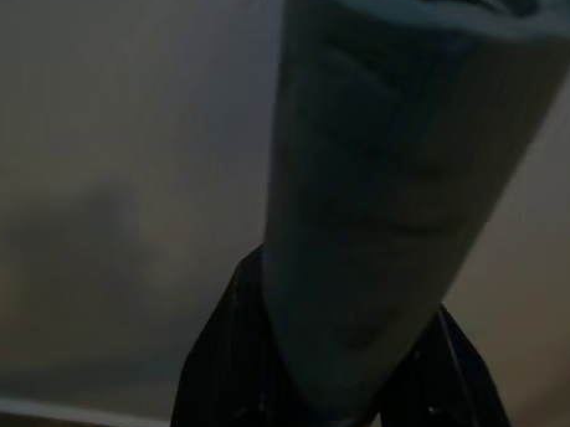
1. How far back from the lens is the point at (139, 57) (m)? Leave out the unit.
0.26
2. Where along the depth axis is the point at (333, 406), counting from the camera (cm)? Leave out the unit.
7
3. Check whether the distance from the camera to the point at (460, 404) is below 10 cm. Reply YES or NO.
YES.
